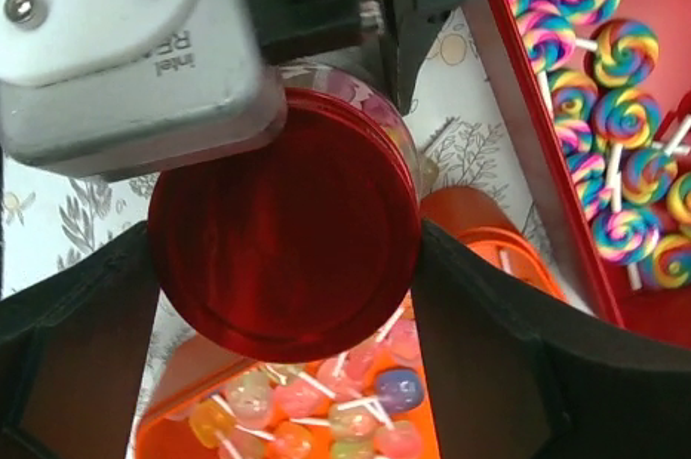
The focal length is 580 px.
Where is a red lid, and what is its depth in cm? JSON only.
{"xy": [285, 242], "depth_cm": 12.6}
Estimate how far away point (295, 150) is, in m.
0.12
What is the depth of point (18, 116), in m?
0.09
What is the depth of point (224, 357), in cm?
23.8
